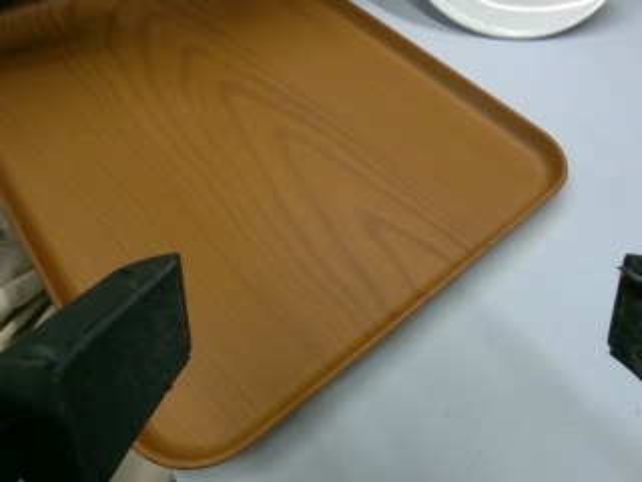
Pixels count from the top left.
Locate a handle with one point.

This photo doesn't show any handle.

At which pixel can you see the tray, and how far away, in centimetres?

(257, 171), 25.5 centimeters

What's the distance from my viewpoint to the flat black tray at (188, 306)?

I can't tell, because I don't see any flat black tray.

